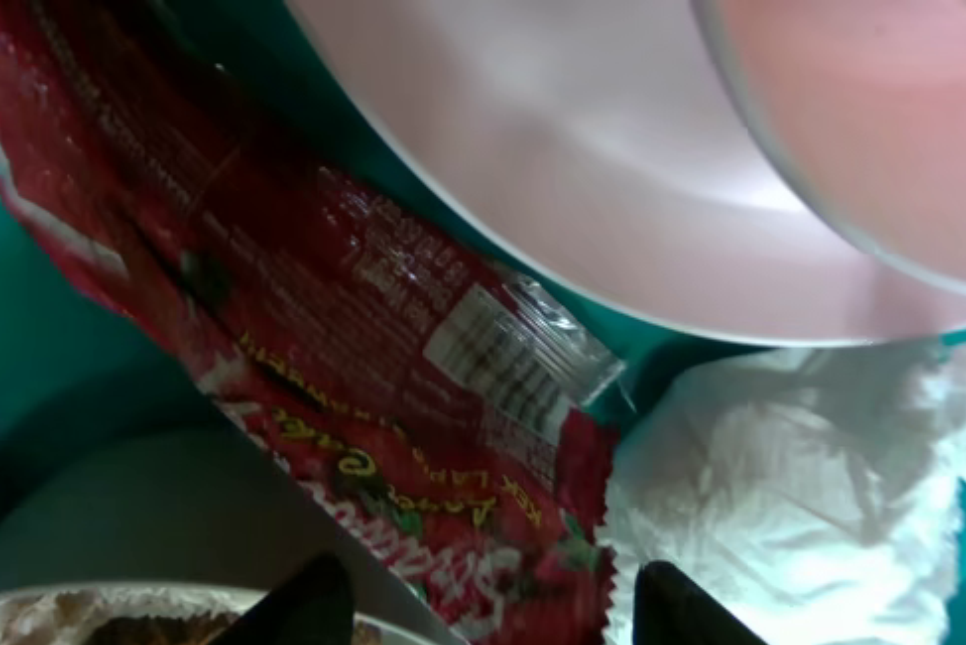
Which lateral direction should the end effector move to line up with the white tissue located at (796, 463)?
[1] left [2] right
2
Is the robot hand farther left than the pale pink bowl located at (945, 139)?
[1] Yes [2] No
1
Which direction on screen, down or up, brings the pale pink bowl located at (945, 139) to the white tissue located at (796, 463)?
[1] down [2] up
1
